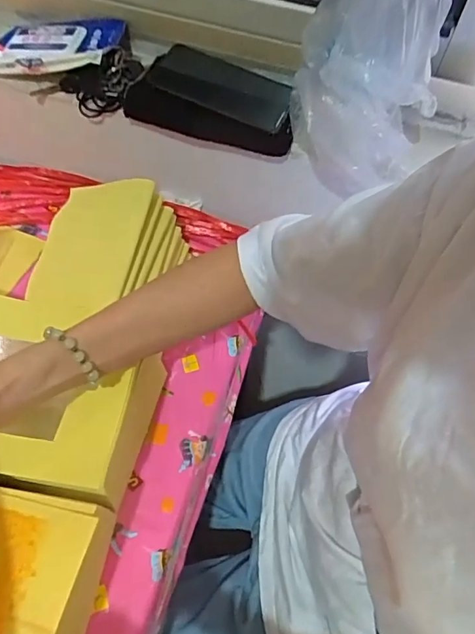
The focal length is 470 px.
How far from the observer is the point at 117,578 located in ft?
1.433

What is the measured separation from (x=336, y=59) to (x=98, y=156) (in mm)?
387

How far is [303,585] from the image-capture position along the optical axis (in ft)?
1.751

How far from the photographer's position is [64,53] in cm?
55.9

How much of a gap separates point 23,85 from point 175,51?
19.1 centimetres

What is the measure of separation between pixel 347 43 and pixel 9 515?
48.6cm

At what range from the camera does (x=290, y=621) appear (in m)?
0.521

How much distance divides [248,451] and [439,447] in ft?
1.433

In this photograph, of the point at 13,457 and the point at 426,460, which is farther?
the point at 13,457

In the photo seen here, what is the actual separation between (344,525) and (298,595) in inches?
4.84

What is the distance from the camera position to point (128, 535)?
45.4 centimetres

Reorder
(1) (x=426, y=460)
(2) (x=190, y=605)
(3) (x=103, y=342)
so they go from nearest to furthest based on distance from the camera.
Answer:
(1) (x=426, y=460), (3) (x=103, y=342), (2) (x=190, y=605)

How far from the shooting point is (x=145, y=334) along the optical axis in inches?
14.53

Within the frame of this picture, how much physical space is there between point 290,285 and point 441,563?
0.210m

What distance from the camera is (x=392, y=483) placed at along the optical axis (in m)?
0.303

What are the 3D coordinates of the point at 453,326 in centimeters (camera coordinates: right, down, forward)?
(12.8, 0.6, 27.6)

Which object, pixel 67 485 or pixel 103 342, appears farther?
pixel 67 485

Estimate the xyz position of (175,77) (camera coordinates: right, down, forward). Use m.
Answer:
(-0.080, -0.310, 0.626)

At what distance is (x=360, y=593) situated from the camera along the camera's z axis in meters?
0.448

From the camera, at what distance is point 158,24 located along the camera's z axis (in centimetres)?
58.5

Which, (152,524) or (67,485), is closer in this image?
(67,485)

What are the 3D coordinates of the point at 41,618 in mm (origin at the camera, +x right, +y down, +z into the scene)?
(-135, 209, 325)

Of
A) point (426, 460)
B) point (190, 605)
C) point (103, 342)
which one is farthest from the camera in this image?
point (190, 605)
